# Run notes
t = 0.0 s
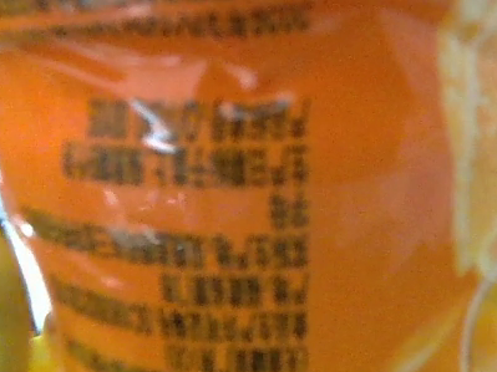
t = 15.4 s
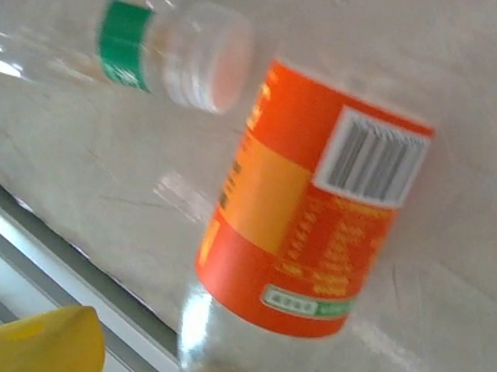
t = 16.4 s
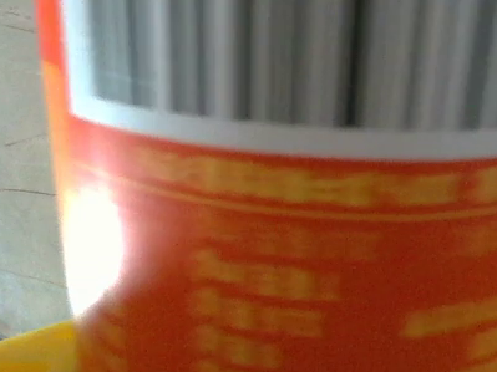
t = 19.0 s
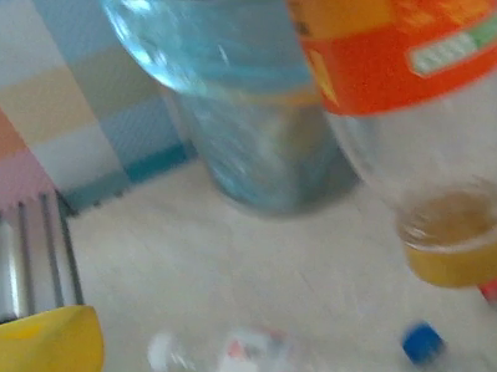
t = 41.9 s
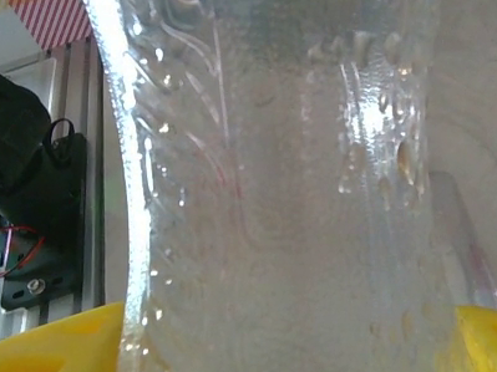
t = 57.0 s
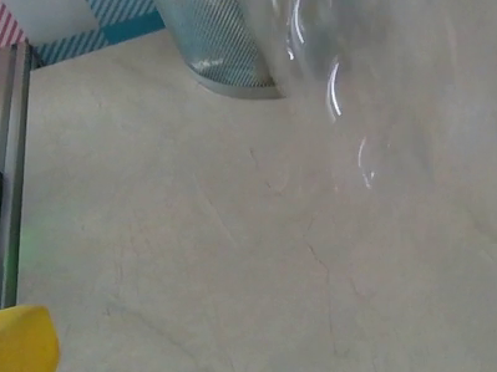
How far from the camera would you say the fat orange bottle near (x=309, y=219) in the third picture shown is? About 0.045 metres.
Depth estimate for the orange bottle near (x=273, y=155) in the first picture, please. About 0.048 metres.
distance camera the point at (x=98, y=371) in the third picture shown I'd estimate 0.060 metres.
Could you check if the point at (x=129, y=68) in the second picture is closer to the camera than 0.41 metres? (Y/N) Y.
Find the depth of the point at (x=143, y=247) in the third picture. The point at (x=143, y=247) in the third picture sits about 0.050 metres away.
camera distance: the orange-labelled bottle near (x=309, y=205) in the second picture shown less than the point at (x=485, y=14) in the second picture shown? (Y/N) Y.
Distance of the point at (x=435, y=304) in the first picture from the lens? It's 0.053 metres away.
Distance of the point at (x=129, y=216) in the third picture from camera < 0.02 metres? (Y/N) N.
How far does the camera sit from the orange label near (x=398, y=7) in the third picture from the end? It's 0.114 metres away.
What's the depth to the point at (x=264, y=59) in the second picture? 0.205 metres, roughly.
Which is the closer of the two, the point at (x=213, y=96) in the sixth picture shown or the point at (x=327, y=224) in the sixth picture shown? The point at (x=327, y=224) in the sixth picture shown is in front.
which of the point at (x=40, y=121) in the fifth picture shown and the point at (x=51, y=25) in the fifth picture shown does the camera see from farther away The point at (x=51, y=25) in the fifth picture shown, by depth.
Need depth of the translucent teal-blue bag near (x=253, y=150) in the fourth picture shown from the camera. 0.463 metres.
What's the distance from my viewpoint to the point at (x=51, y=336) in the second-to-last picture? Maybe 0.081 metres.
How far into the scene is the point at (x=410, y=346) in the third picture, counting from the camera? The depth is 0.049 metres.
